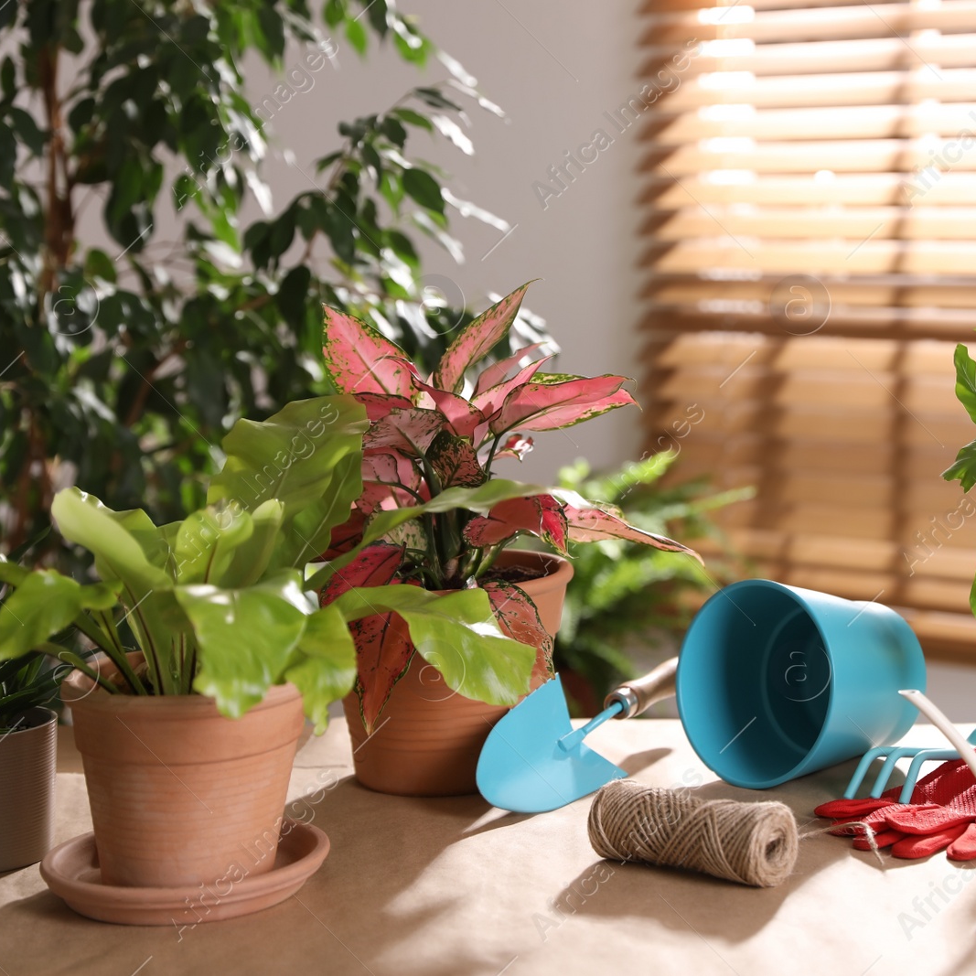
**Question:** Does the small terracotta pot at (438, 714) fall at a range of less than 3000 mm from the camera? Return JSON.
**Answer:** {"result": true}

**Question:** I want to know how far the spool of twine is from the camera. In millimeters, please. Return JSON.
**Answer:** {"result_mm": 1098}

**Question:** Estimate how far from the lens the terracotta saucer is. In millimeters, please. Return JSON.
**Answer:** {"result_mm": 1058}

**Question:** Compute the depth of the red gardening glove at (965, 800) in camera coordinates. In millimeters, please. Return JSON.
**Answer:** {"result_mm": 1200}

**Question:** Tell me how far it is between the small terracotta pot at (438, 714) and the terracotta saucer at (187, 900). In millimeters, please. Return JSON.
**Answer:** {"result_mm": 235}

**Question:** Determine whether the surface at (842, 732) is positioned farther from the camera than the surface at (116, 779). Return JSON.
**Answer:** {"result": true}

